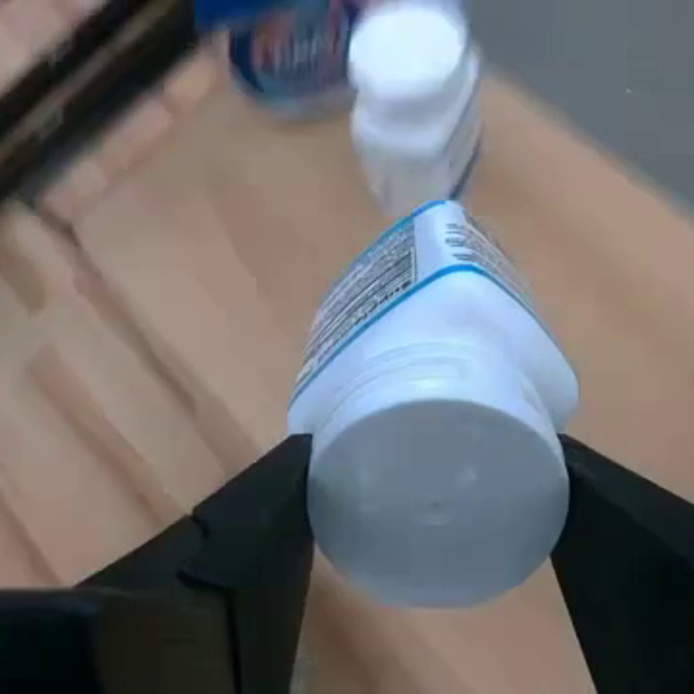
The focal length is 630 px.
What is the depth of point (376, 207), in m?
0.288
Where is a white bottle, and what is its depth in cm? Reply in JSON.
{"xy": [415, 122], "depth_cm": 21.9}
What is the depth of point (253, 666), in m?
0.068
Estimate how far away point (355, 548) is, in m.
0.096
